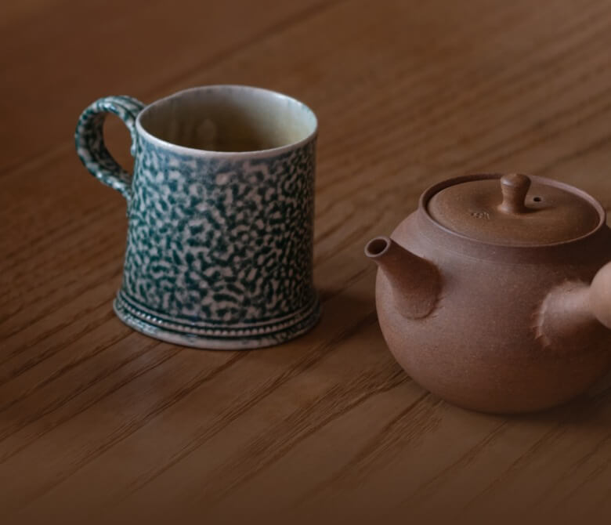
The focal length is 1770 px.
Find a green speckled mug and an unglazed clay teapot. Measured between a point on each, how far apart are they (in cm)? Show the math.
Green speckled mug: at (214, 215), depth ~ 76.6 cm
Unglazed clay teapot: at (499, 291), depth ~ 70.4 cm
Offset across the image ~ 12.1 cm
Depth offset = 76.6 - 70.4 = 6.2 cm
Straight-line distance = sqrt(offset across the image**2 + depth offset**2) = sqrt(12.1**2 + 6.2**2) = 13.6 cm
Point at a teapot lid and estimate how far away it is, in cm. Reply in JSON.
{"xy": [515, 209], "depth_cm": 72.3}
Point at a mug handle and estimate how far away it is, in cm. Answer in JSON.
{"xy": [96, 140], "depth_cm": 82.3}
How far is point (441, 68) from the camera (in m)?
1.087
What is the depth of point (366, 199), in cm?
94.2
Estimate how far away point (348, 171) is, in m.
0.980
